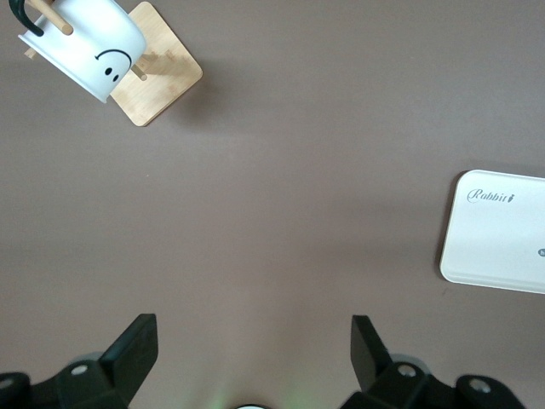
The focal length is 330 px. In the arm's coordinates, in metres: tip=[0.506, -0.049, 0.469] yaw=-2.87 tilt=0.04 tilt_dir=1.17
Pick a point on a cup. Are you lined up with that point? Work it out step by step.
Cup: at (99, 53)
Spot straight below the gripper: (275, 211)
Error right in the picture ~ -0.168 m
Error up in the picture ~ 0.202 m
Picture right, in the arm's axes = (cos(yaw), sin(yaw)) = (cos(-2.87), sin(-2.87)) = (-0.963, -0.268)
Picture up, in the arm's axes = (-sin(yaw), cos(yaw)) = (0.268, -0.963)
Move = error right * picture right + error up * picture up = -0.168 * (-0.963, -0.268) + 0.202 * (0.268, -0.963) = (0.216, -0.150) m
Goal = tip + move = (0.506, -0.049) + (0.216, -0.150) = (0.722, -0.199) m
Length of the move = sqrt(0.216**2 + (-0.150)**2) = 0.263 m
Lined up (within 0.02 m)? 0.263 >= 0.02, so no
